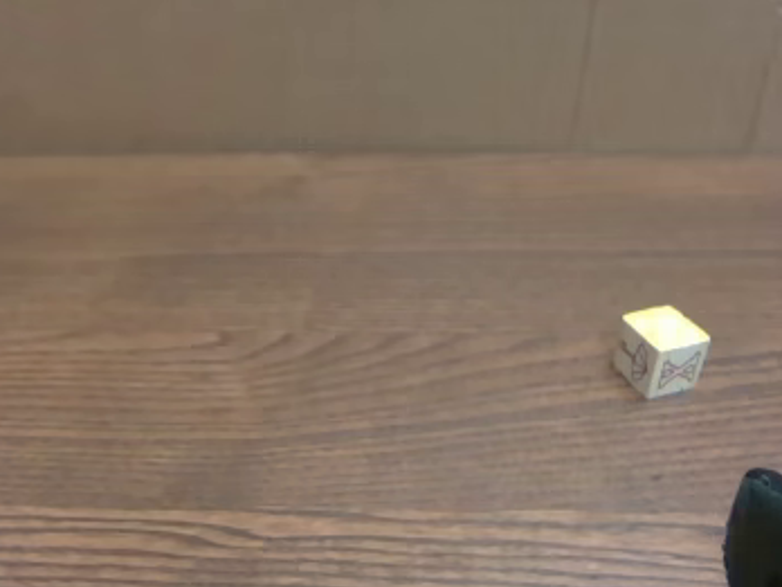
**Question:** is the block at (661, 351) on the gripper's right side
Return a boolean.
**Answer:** true

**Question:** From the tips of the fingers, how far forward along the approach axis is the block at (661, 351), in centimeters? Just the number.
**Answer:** 21.4

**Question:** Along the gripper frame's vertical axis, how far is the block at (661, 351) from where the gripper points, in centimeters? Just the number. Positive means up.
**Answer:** -12.0

